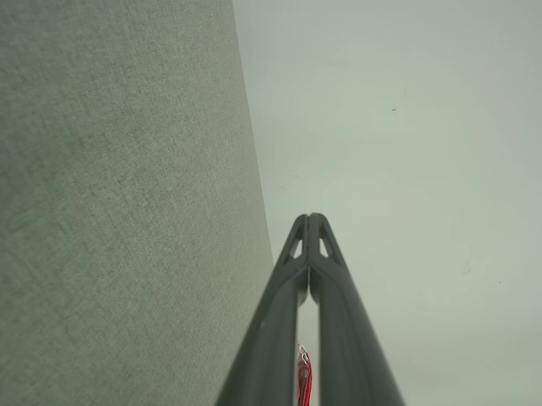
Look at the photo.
The distance between the lens and the point at (533,313) is 45 cm.
The estimated distance from the point at (301,29) to the point at (364,13) is 10 cm.
Between the point at (449,154) and the point at (354,46), the distance is 25 cm.
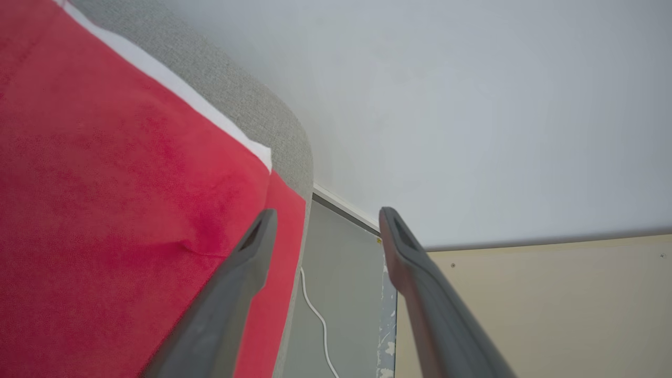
The distance between the lens and the point at (173,311) is 14 cm.
The estimated distance from the red cloth at (105,210) to the point at (173,311) is 6 cm.
Between the point at (244,166) and the point at (269,300), the distance is 10 cm.
